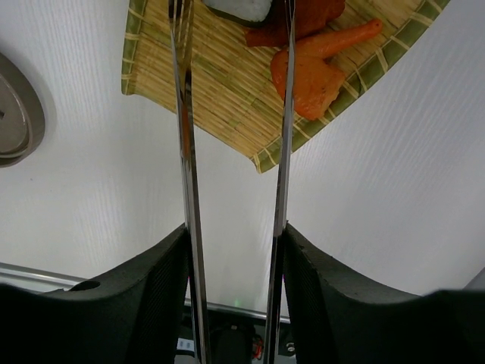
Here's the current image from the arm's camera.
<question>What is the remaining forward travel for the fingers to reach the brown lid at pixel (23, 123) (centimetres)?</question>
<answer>13.0</answer>
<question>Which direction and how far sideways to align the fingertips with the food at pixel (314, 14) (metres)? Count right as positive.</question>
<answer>0.048</answer>
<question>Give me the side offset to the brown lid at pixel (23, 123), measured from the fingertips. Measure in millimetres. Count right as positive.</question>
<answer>-191</answer>
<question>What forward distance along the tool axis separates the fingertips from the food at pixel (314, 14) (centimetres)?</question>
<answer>11.7</answer>
